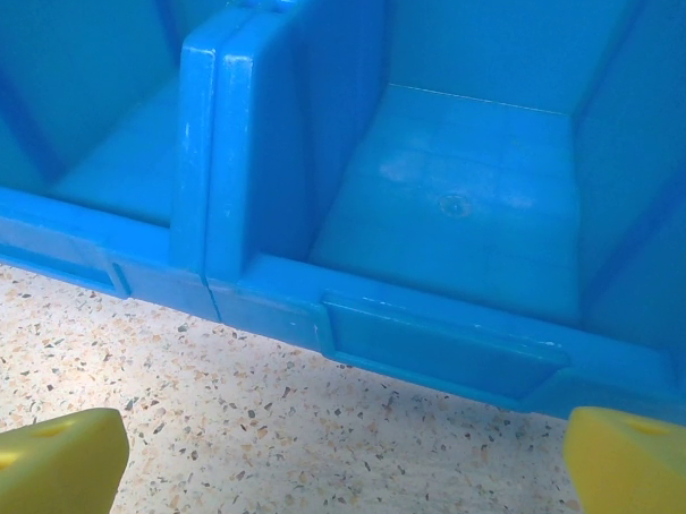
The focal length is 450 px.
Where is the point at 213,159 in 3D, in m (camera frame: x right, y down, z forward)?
(-0.038, -0.029, 0.131)

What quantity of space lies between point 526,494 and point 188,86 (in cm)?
17.2

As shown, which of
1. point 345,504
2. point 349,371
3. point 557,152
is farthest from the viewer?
point 557,152

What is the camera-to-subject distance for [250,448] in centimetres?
16.0

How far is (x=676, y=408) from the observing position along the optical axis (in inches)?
4.80

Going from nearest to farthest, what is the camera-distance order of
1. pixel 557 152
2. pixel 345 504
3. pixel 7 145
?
pixel 345 504
pixel 7 145
pixel 557 152

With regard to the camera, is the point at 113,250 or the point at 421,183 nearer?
the point at 113,250

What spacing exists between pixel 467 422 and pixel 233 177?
4.88 inches

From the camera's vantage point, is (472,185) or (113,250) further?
(472,185)

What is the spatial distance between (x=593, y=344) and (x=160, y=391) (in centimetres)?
15.5

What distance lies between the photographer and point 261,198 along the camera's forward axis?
0.14m

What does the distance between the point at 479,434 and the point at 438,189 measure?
133mm

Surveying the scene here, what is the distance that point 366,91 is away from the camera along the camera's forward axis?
260 mm

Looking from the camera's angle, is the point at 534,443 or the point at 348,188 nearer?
the point at 534,443

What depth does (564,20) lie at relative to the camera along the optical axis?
0.26 m

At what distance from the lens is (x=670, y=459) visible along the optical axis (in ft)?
0.22

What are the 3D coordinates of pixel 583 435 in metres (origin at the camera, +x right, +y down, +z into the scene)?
(0.047, 0.035, 0.087)

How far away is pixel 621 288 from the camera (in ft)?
0.53

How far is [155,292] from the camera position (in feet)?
0.56

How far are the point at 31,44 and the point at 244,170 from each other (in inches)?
6.68

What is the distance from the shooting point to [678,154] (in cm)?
15.2

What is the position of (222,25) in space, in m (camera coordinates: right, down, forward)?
(-0.035, -0.068, 0.130)

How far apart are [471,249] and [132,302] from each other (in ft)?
0.53
